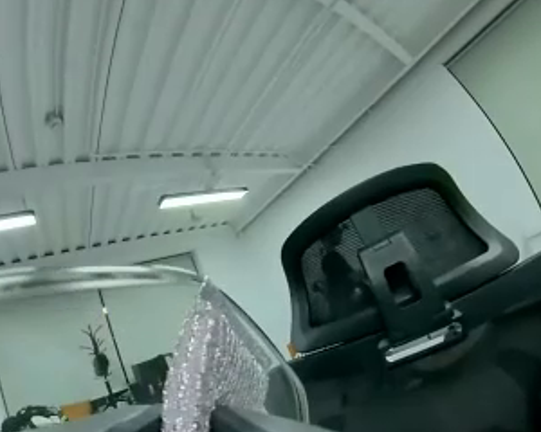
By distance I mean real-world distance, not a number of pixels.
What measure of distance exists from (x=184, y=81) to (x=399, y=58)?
2.150m

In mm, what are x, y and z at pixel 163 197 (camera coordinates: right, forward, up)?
(-1134, 2797, 233)

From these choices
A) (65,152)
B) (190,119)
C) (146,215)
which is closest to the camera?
(65,152)

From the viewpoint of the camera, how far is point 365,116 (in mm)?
3502

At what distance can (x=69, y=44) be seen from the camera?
129.1 cm

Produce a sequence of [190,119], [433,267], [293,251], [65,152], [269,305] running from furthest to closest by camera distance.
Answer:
[269,305] > [190,119] > [65,152] > [293,251] > [433,267]

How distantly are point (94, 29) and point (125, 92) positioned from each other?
22.50 inches

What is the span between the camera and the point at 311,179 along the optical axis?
4.165m

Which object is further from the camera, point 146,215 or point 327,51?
point 146,215

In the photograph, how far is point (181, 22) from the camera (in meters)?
1.630

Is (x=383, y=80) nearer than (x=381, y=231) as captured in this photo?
No

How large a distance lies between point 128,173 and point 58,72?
46.76 inches

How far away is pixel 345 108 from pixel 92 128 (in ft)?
9.465

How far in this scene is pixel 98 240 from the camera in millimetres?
3473

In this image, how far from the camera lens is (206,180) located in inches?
134.00

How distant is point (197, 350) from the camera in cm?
9.4

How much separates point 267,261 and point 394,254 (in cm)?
464.8

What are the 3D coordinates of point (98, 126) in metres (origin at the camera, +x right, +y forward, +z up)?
(-1.362, 1.959, 0.805)

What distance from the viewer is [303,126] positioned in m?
3.543

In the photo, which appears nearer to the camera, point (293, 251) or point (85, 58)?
point (293, 251)

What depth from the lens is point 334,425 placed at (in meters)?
0.354

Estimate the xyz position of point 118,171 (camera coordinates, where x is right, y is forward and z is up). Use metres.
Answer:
(-1.423, 2.362, 0.477)

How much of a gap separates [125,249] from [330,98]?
11.878 ft
